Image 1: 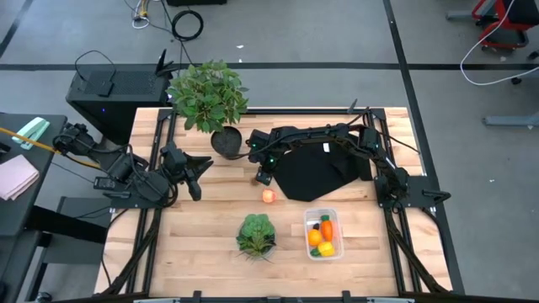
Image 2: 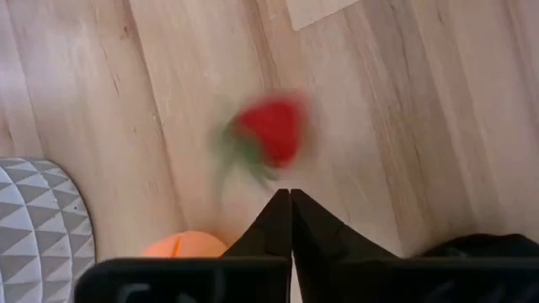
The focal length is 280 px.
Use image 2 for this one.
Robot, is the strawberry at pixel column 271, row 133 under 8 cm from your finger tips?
yep

